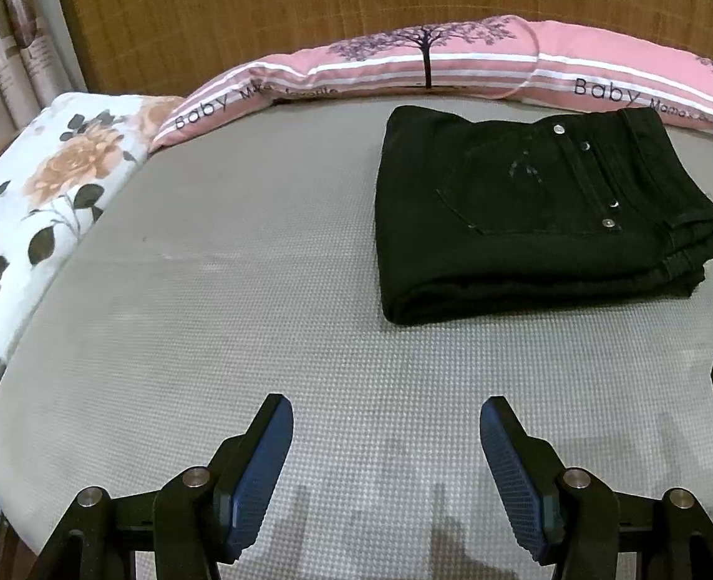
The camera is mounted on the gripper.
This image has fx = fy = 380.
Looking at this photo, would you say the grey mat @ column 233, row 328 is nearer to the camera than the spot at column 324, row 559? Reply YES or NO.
NO
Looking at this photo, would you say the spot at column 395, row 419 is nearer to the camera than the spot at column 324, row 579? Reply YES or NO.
NO
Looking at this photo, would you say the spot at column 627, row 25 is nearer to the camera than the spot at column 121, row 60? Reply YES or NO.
YES
